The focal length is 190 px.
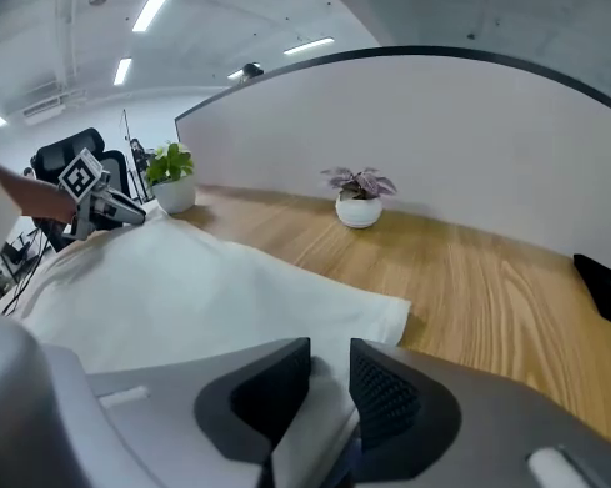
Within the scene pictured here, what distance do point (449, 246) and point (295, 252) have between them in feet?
0.612

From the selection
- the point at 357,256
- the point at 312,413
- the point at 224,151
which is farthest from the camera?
the point at 224,151

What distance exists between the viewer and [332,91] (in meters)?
0.251

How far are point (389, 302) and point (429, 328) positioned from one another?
36mm

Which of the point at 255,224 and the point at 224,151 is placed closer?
the point at 255,224

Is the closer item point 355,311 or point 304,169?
point 355,311

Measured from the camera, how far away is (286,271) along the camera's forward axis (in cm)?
17.4

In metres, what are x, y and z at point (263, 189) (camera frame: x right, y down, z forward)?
(-0.104, -0.132, 0.451)

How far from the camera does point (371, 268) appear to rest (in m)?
0.175

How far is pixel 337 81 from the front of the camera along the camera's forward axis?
0.239 m

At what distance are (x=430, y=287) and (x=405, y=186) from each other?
0.180m

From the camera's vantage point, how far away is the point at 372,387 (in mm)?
74

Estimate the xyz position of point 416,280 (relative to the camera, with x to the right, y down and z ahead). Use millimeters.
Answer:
(102, 34, 154)

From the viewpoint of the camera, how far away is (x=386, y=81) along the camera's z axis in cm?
20.2

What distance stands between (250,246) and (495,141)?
0.345m

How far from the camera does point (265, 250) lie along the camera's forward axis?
222mm

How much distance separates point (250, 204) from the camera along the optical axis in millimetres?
374

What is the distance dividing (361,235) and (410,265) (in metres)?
0.077

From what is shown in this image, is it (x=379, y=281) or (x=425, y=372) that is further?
(x=379, y=281)

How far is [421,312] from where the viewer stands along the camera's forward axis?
0.124m

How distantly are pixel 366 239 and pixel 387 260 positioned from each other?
47 mm

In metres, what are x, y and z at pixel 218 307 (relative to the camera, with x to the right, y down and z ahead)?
(-0.068, 0.048, 0.138)

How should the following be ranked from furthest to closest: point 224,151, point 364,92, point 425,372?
point 224,151 > point 364,92 > point 425,372
